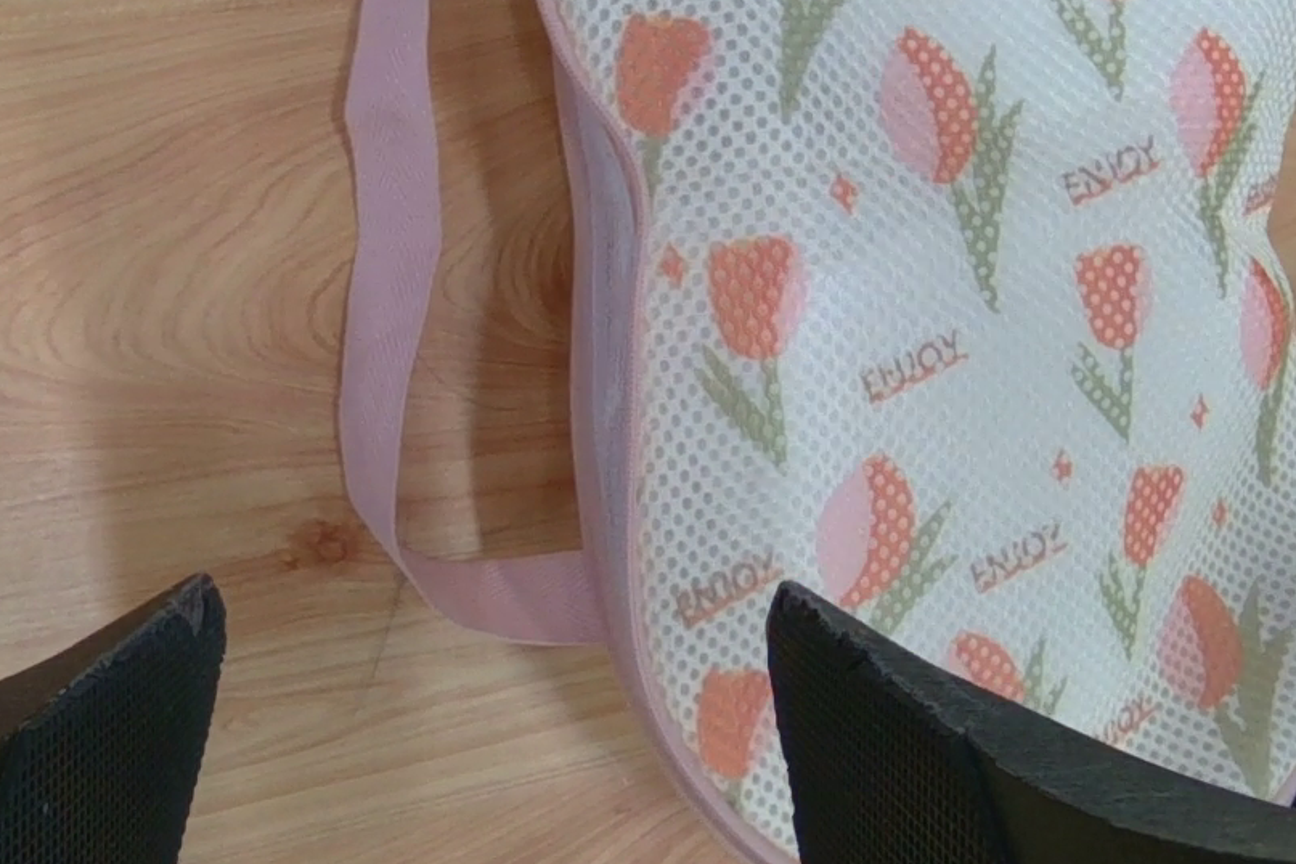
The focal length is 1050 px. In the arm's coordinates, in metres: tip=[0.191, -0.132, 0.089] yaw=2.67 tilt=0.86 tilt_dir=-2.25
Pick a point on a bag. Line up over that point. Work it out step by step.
Bag: pixel (929, 90)
Going straight down, the gripper lands at: (407, 540)
Error right in the picture: about 0.096 m
Error up in the picture: about 0.092 m
Picture right, in the arm's axes = (cos(yaw), sin(yaw)) = (cos(2.67), sin(2.67)) = (-0.891, 0.454)
Picture up, in the arm's axes = (-sin(yaw), cos(yaw)) = (-0.454, -0.891)
Move = error right * picture right + error up * picture up = 0.096 * (-0.891, 0.454) + 0.092 * (-0.454, -0.891) = (-0.127, -0.038) m
New position = tip + move = (0.191, -0.132) + (-0.127, -0.038) = (0.064, -0.170) m
Distance to move = sqrt((-0.127)^2 + (-0.038)^2) = 0.133 m
Lined up already (within 0.02 m)? 0.133 >= 0.02, so no
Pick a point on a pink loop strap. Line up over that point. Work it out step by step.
Pink loop strap: pixel (522, 599)
Going straight down, the gripper lands at: (407, 540)
Error right in the picture: about 0.027 m
Error up in the picture: about -0.015 m
Picture right, in the arm's axes = (cos(yaw), sin(yaw)) = (cos(2.67), sin(2.67)) = (-0.891, 0.454)
Picture up, in the arm's axes = (-sin(yaw), cos(yaw)) = (-0.454, -0.891)
Move = error right * picture right + error up * picture up = 0.027 * (-0.891, 0.454) + (-0.015) * (-0.454, -0.891) = (-0.017, 0.026) m
New position = tip + move = (0.191, -0.132) + (-0.017, 0.026) = (0.174, -0.106) m
Distance to move = sqrt((-0.017)^2 + 0.026^2) = 0.031 m
Lined up already (within 0.02 m)? 0.031 >= 0.02, so no
